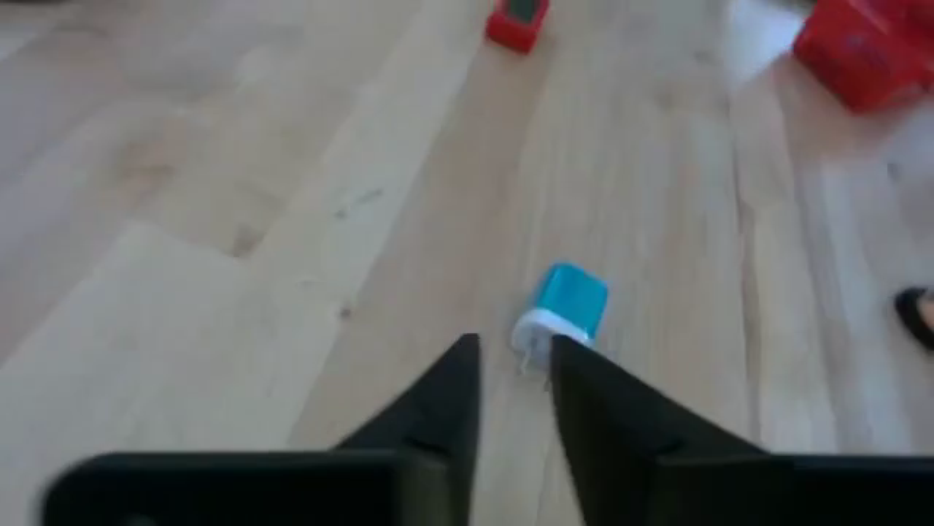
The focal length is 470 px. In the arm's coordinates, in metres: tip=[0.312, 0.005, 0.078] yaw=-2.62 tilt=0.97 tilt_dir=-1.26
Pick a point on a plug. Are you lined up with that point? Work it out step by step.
Plug: at (562, 310)
Where the gripper would land, going straight down: (434, 439)
Offset right in the image ≈ 0.042 m
Offset up in the image ≈ 0.045 m
Image right, in the arm's axes = (cos(yaw), sin(yaw)) = (cos(-2.62), sin(-2.62)) = (-0.867, -0.498)
Image up, in the arm's axes = (-sin(yaw), cos(yaw)) = (0.498, -0.867)
Move = offset right × image right + offset up × image up = 0.042 × (-0.867, -0.498) + 0.045 × (0.498, -0.867) = (-0.014, -0.060) m
New position = tip + move = (0.312, 0.005) + (-0.014, -0.060) = (0.298, -0.055) m
Distance to move = √((-0.014)² + (-0.060)²) = 0.062 m
Lined up (within 0.02 m)? 0.062 ≥ 0.02, so no
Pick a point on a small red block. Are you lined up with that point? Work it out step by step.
Small red block: at (514, 24)
Where the gripper would land, going straight down: (434, 439)
Offset right in the image ≈ 0.036 m
Offset up in the image ≈ 0.258 m
Image right, in the arm's axes = (cos(yaw), sin(yaw)) = (cos(-2.62), sin(-2.62)) = (-0.867, -0.498)
Image up, in the arm's axes = (-sin(yaw), cos(yaw)) = (0.498, -0.867)
Move = offset right × image right + offset up × image up = 0.036 × (-0.867, -0.498) + 0.258 × (0.498, -0.867) = (0.097, -0.242) m
New position = tip + move = (0.312, 0.005) + (0.097, -0.242) = (0.409, -0.237) m
Distance to move = √(0.097² + (-0.242)²) = 0.261 m
Lined up (within 0.02 m)? 0.261 ≥ 0.02, so no
